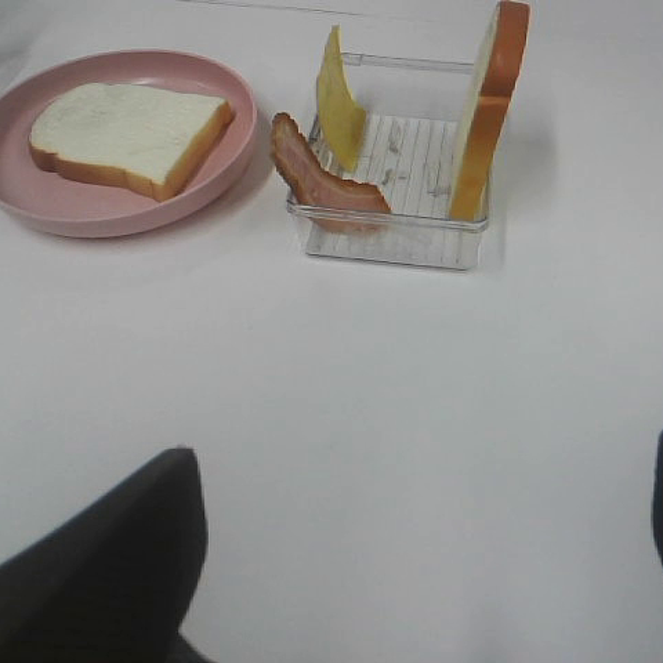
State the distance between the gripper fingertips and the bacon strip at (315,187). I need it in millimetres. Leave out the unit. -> 372
